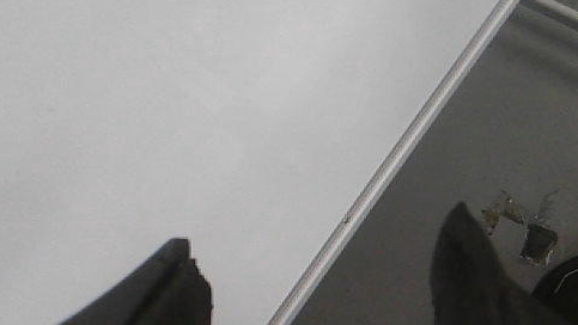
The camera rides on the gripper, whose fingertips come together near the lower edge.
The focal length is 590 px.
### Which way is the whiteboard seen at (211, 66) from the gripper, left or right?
left

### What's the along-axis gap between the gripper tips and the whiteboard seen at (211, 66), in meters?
0.225 meters

